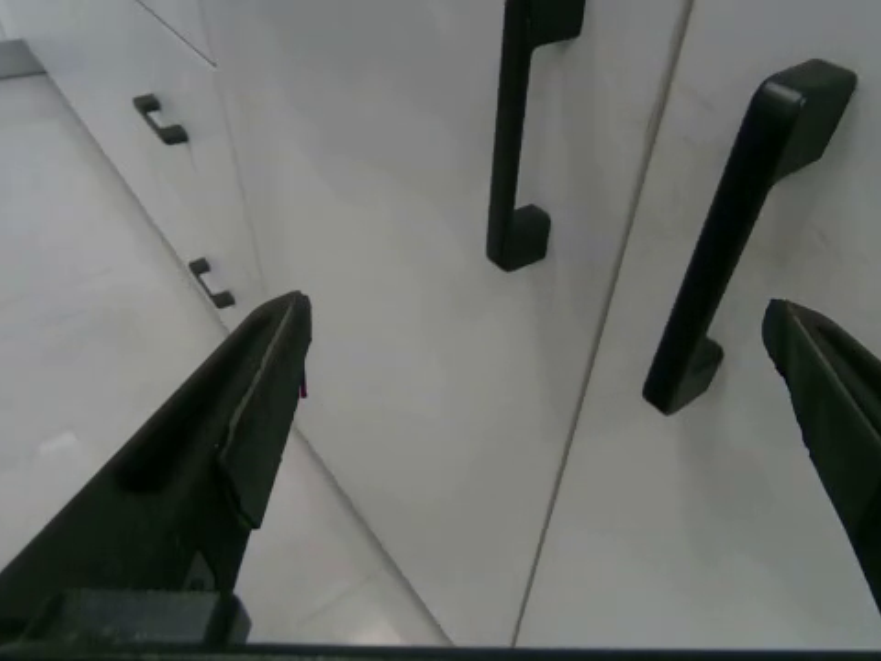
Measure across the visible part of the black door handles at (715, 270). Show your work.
Actual size ≈ 9.3 cm
Opposite edges: (650, 402), (819, 62)
Apparent size = √((819 − 650)² + (402 − 62)²) = 380 px
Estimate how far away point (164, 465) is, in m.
0.079
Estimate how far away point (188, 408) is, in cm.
8.5
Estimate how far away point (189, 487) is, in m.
0.076
